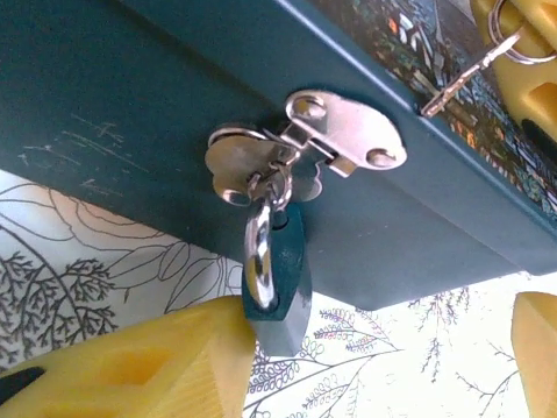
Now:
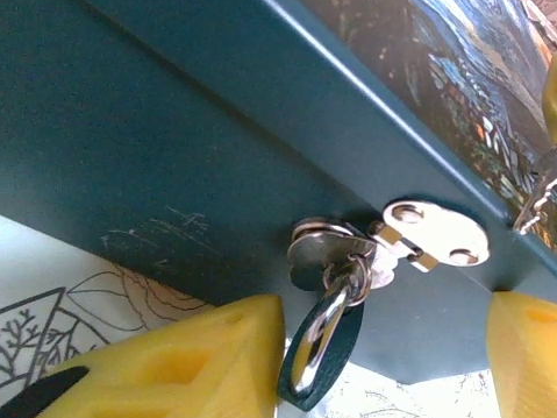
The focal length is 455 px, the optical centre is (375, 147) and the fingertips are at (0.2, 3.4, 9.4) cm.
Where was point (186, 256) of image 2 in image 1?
[112, 174]
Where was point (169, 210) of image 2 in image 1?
[79, 120]
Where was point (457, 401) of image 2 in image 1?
[422, 327]
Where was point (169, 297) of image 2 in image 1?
[101, 212]
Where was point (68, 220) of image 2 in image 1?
out of view
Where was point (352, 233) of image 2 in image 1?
[267, 137]
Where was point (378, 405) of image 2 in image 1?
[334, 325]
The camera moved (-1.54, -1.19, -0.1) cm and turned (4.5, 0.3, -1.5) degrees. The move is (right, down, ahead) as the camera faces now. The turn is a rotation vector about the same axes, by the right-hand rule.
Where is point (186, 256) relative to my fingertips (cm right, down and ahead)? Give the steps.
Same point in image 1: (112, 174)
Lens distortion: small
Without the rotation = (112, 174) rotated by (-4.5, -0.3, 1.5) degrees = (106, 203)
Parallax in x = 106 - 186 = -80 px
Pixels from centre = 106 - 375 = -269 px
Depth = (focal length * move right - pixels from centre * move ahead) / parallax = (455 * (-1.54) - (-269) * (-0.1)) / (-80) = (-700.7 - 26.9) / (-80) = -727.6 / (-80) = 9.1 cm
Right of the camera = (x - centre x) * depth / focal length = (186 - 375) * 9.1 / 455 = -3.8 cm
Down from the camera = (y - centre y) * depth / focal length = (256 - 147) * 9.1 / 455 = 2.2 cm
Offset = (right, down, depth) - fingertips = (-3.8, 2.2, 9.1) - (0.2, 3.4, 9.4) = (-4.0, -1.2, -0.3) cm
Between the fingers? maybe
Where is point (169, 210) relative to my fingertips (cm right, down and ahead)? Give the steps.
Same point in image 1: (79, 120)
Lens distortion: small
Without the rotation = (79, 120) rotated by (-4.5, -0.3, 1.5) degrees = (77, 148)
Parallax in x = 77 - 169 = -92 px
Pixels from centre = 77 - 375 = -298 px
Depth = (focal length * move right - pixels from centre * move ahead) / parallax = (455 * (-1.54) - (-298) * (-0.1)) / (-92) = (-700.7 - 29.8) / (-92) = -730.5 / (-92) = 7.9 cm
Right of the camera = (x - centre x) * depth / focal length = (169 - 375) * 7.9 / 455 = -3.6 cm
Down from the camera = (y - centre y) * depth / focal length = (210 - 147) * 7.9 / 455 = 1.1 cm
Offset = (right, down, depth) - fingertips = (-3.6, 1.1, 7.9) - (0.2, 3.4, 9.4) = (-3.8, -2.3, -1.5) cm
Between the fingers? no
